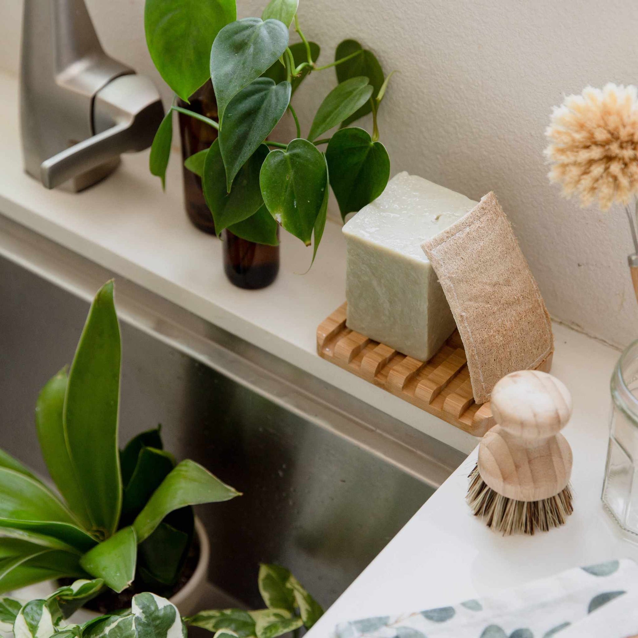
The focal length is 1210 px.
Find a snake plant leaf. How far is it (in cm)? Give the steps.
Position in the image: (97, 413)
Edges: (97, 531), (99, 290)
Span in pixels = √((99 − 97)² + (531 − 290)²) = 241 px
Physical span ≈ 14.8 cm
Distance = focal length × physical span ÷ span in pixels = 1210 × 14.8 ÷ 241 = 74.3 cm
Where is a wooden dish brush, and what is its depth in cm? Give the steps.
Position in the image: (524, 457)
Edges: (515, 532), (534, 370)
Span in pixels = √((534 − 515)² + (532 − 370)²) = 163 px
Physical span ≈ 8.1 cm
Distance = focal length × physical span ÷ span in pixels = 1210 × 8.1 ÷ 163 = 60.1 cm
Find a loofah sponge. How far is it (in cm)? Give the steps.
Position in the image: (492, 296)
Edges: (469, 212), (511, 370)
Span in pixels = √((511 − 469)² + (370 − 212)²) = 163 px
Physical span ≈ 9.4 cm
Distance = focal length × physical span ÷ span in pixels = 1210 × 9.4 ÷ 163 = 69.8 cm
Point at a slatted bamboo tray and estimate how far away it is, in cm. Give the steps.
Position in the image: (411, 372)
Edges: (317, 332), (491, 411)
Span in pixels = √((491 − 317)² + (411 − 332)²) = 191 px
Physical span ≈ 11.6 cm
Distance = focal length × physical span ÷ span in pixels = 1210 × 11.6 ÷ 191 = 73.5 cm
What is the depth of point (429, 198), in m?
0.722
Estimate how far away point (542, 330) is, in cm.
72.1
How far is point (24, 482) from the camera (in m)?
0.737
